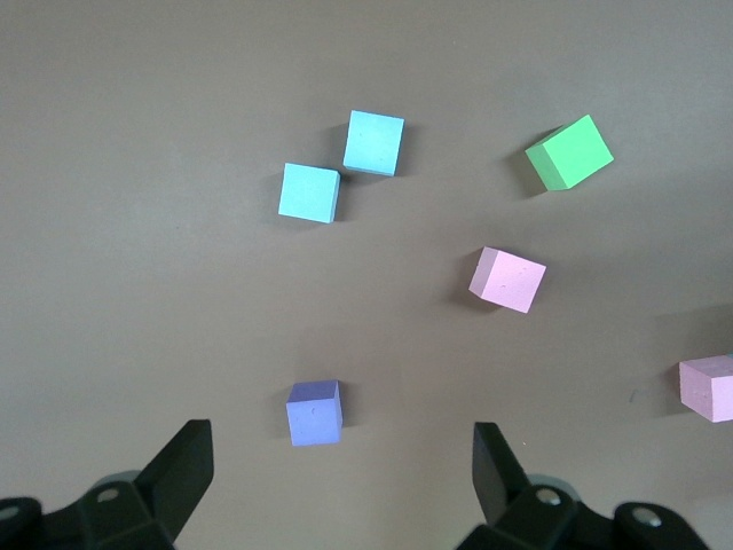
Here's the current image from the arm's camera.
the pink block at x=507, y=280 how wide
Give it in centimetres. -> About 7.5cm.
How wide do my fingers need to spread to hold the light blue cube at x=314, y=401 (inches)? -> About 2.6in.
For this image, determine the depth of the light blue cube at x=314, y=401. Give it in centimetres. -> About 54.8cm.
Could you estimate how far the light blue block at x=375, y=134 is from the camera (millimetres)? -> About 497mm.
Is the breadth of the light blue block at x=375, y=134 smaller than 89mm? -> Yes.
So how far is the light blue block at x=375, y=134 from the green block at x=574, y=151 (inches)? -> About 8.8in.
